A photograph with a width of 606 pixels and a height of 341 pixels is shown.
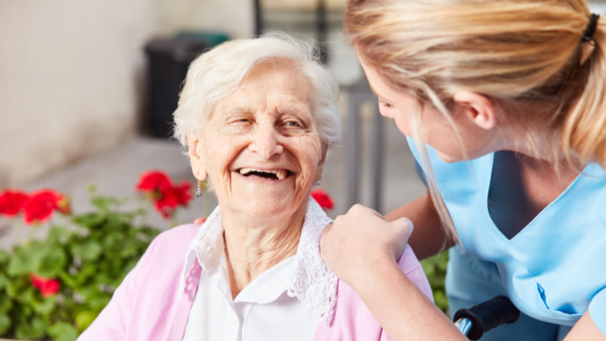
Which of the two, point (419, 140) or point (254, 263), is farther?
point (254, 263)

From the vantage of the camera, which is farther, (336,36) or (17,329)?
(336,36)

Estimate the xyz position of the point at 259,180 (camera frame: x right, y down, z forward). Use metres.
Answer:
(-0.10, 0.02, 1.23)

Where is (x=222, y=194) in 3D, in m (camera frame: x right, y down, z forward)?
(-0.19, 0.06, 1.27)

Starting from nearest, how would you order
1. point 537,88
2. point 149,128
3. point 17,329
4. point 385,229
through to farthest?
point 537,88 → point 385,229 → point 17,329 → point 149,128

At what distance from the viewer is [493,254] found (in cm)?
122

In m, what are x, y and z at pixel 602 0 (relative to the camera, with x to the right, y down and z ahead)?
(3.47, -1.98, 6.27)

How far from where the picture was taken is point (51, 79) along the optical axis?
5340mm

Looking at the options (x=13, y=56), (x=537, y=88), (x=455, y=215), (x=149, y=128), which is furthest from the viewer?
(x=149, y=128)

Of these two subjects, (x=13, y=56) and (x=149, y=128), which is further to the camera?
(x=149, y=128)

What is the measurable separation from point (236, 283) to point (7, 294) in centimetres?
147

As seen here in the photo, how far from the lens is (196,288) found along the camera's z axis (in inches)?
52.2

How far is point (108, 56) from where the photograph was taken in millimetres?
6316

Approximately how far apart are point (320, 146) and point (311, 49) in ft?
0.78

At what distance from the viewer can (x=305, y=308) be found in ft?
3.96

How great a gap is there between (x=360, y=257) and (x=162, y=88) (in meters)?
6.38

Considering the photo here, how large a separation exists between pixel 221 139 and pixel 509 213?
669mm

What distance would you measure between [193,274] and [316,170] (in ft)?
1.30

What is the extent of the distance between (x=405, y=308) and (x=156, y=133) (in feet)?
21.4

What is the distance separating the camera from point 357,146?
3426 mm

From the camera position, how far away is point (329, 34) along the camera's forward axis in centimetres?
765

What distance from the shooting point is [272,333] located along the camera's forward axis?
124cm

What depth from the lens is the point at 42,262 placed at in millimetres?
2256
